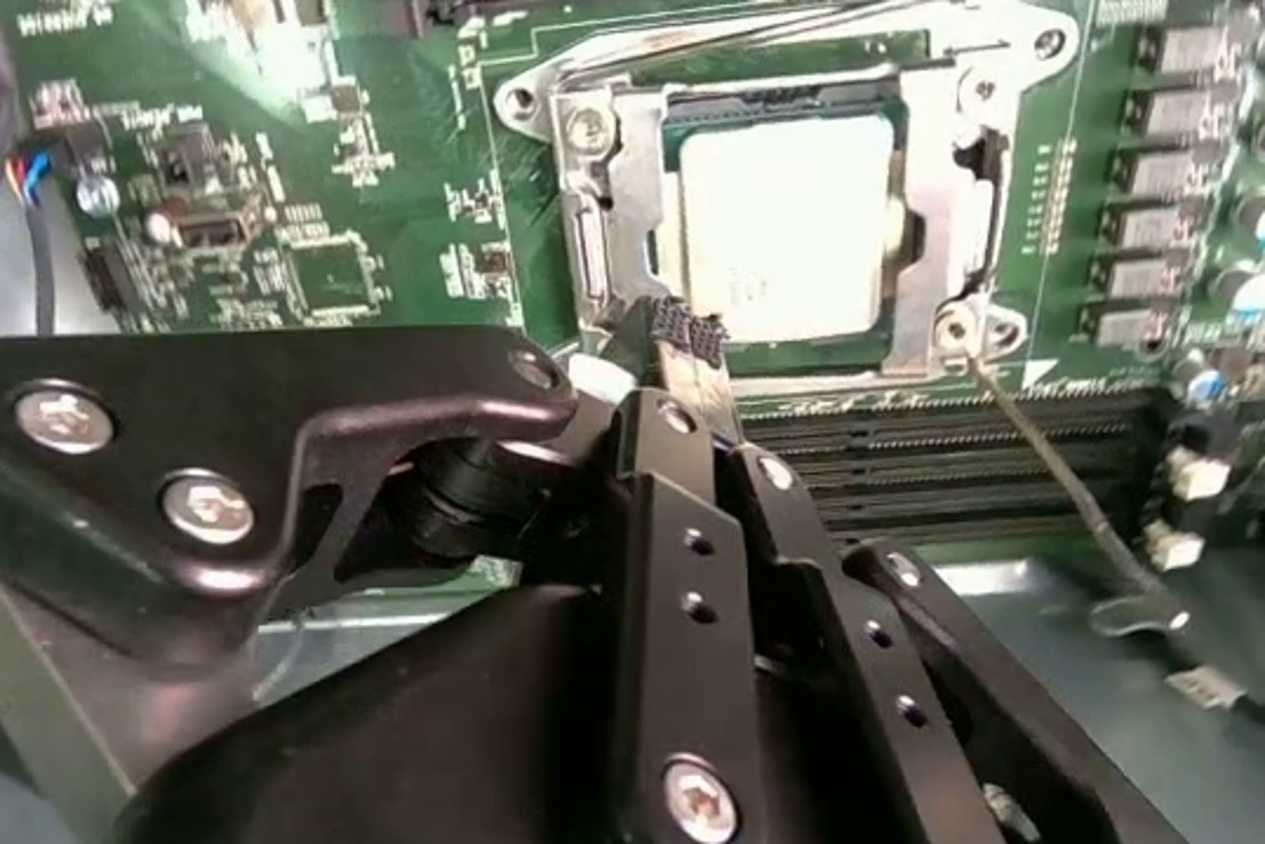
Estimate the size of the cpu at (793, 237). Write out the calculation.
True size ≈ 4.2 cm
Endpoints: (784, 123), (802, 338)
Size in pixels = √((802 - 784)² + (338 - 123)²) = 216 px
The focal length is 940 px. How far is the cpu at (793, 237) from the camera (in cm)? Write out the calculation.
Depth = focal length × true size / size in pixels = 940 × 4.2 / 216 = 18.3 cm
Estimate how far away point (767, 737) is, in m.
0.089
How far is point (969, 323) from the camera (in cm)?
19.3
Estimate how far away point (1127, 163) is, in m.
0.174
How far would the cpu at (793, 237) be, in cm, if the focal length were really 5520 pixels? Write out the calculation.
Depth = focal length × true size / size in pixels = 5520 × 4.2 / 216 = 107.3 cm
